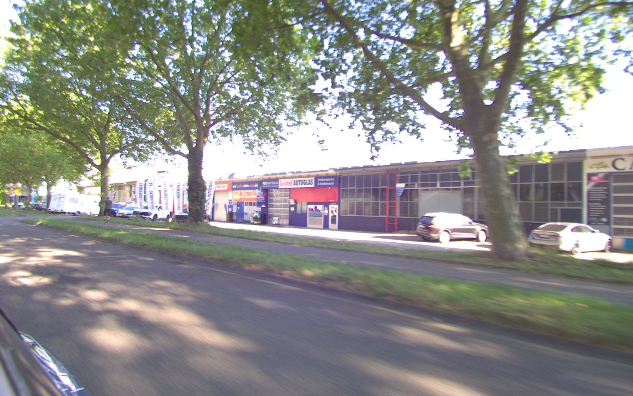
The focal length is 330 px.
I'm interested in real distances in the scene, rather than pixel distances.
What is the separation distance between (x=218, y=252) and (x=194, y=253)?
0.85 metres

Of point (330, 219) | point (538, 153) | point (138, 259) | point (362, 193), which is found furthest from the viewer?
point (330, 219)

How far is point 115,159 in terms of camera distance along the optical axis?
2740cm

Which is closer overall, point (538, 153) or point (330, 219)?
point (538, 153)

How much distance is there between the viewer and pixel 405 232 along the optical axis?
25402 millimetres

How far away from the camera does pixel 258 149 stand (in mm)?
22042

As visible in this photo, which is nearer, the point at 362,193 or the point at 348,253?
the point at 348,253

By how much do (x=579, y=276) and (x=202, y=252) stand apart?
388 inches

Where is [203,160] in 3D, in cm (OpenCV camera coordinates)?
(-607, -200, 1850)

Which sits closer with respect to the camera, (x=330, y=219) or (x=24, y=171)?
(x=330, y=219)

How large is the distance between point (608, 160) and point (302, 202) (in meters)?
22.7

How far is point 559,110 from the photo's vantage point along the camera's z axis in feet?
36.7

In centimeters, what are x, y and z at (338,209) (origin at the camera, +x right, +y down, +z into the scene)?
(241, 109, 2985)

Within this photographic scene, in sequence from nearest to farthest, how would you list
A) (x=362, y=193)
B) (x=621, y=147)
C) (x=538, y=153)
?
(x=538, y=153) < (x=621, y=147) < (x=362, y=193)

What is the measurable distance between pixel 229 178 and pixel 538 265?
66.5 m

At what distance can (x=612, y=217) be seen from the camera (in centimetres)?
1772

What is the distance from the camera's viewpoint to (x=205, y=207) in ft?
60.7

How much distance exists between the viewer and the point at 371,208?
90.7 ft

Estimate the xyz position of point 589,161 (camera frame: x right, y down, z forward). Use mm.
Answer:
(15582, -1915, 18420)

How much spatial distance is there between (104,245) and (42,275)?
21.3 feet

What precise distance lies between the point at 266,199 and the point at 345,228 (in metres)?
11.1

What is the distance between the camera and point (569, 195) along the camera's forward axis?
19.0m

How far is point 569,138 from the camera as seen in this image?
10.7 meters
